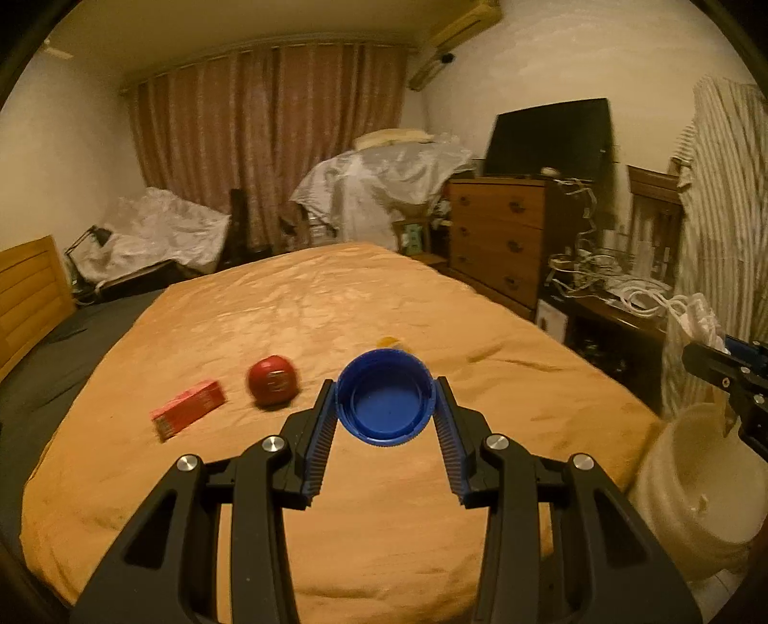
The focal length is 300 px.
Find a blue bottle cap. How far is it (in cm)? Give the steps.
Position in the image: (385, 390)
Edges: (385, 348), (385, 446)
Span in pixels = 446 − 348 = 98 px
Actual span ≈ 3.9 cm
Distance from the camera = focal length × actual span ÷ span in pixels = 300 × 3.9 ÷ 98 = 11.9 cm
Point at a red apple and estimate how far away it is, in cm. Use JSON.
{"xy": [273, 382], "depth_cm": 39.0}
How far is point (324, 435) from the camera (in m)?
0.089
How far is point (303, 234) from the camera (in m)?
2.360
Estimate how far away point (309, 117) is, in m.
2.166
